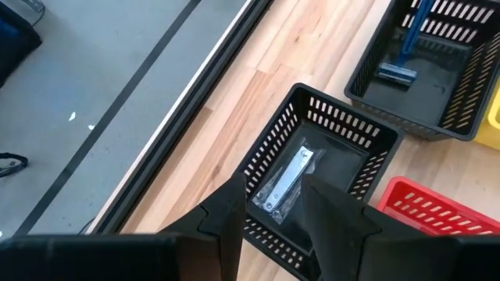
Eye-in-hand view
In the wrist camera view, aligning the jaws with the red basket at 414,204 takes a move of 0.134 meters right and 0.072 meters down.
I need to move sideways to line up with the black basket at 436,109, and the move is 0.191 meters right.
The forward distance from the fingertips along the tool axis to the red basket at 414,204 is 0.095 meters.
